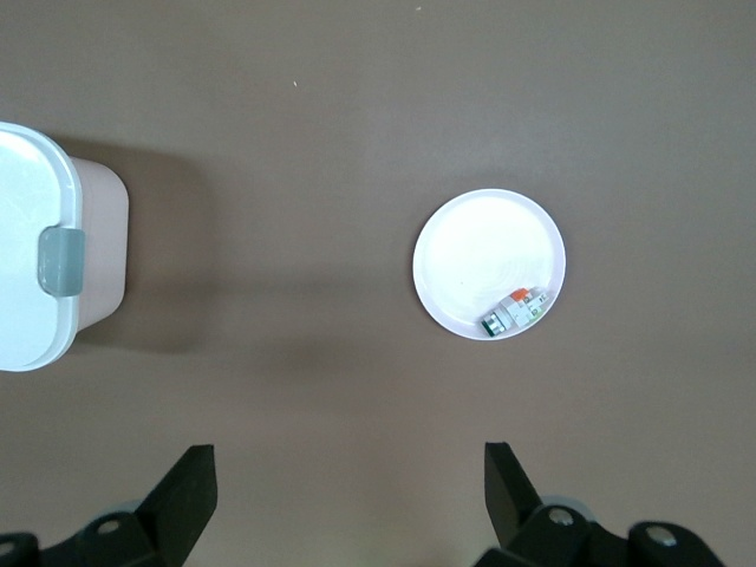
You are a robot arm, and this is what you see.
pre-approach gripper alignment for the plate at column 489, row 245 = right: 15.1 cm, up: 6.2 cm
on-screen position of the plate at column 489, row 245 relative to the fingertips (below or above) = above
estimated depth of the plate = 57.2 cm
